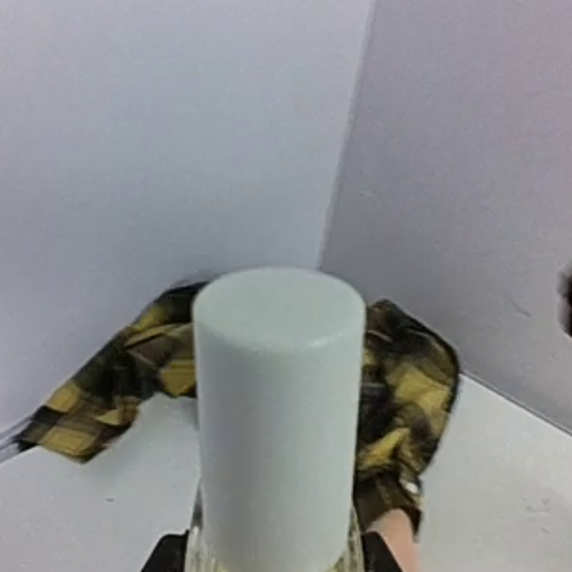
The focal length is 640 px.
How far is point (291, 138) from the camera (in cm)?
80.3
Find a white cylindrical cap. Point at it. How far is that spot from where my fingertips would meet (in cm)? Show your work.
Where the fingertips would meet: pixel (277, 556), depth ≈ 9.4 cm
White cylindrical cap: pixel (278, 327), depth ≈ 5.5 cm
Ahead = object depth - fingertip depth = 5.5 - 9.4 = -3.9 cm
Right of the fingertips ≈ 0.0 cm
Down from the fingertips ≈ -4.3 cm
Straight-line distance = √(ahead² + right² + down²) = √((-3.9)² + 0.0² + (-4.3)²) = 5.8 cm
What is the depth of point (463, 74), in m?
0.757
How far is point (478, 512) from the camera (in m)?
0.600
